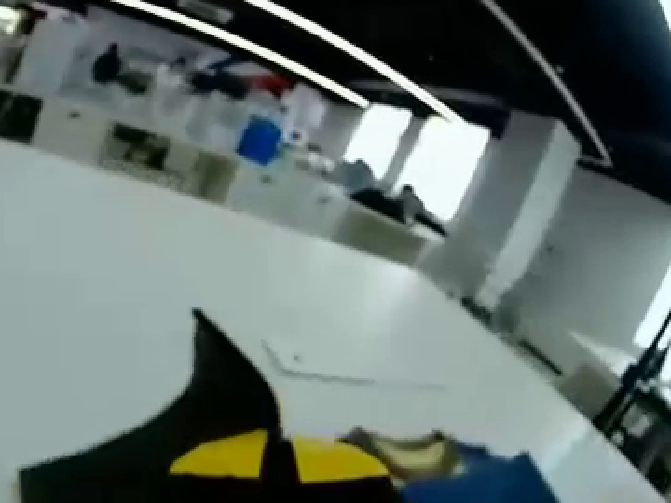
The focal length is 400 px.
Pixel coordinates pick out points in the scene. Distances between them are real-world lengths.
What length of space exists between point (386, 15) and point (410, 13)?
351 millimetres

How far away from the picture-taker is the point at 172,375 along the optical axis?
0.971ft

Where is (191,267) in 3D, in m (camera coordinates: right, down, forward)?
(-0.195, 0.021, 0.511)

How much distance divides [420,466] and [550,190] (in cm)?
454.4

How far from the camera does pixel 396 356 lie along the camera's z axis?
0.56m

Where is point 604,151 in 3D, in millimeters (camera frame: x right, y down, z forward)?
(3263, -1197, 3823)

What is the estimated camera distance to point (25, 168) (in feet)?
1.76

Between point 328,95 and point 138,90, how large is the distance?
2973mm

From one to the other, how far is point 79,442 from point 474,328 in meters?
0.92

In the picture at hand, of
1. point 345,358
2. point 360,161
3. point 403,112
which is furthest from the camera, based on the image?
point 403,112

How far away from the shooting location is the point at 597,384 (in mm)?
1756

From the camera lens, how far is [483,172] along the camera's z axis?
14.674ft

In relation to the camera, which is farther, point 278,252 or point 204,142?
point 204,142

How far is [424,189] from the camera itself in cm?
575.0

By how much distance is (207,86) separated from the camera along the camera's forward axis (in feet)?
16.84

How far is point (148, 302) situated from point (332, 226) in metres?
2.23

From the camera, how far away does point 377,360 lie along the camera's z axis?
519mm

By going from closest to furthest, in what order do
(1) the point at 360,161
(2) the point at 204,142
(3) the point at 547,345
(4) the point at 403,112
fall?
(2) the point at 204,142, (3) the point at 547,345, (1) the point at 360,161, (4) the point at 403,112

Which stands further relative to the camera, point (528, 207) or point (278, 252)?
point (528, 207)

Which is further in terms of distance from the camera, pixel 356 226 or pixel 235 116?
pixel 356 226

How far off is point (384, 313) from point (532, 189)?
3.86 meters

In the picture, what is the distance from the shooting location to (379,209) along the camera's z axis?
2.85 meters

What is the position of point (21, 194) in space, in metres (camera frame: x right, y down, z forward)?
(-0.452, -0.091, 0.441)
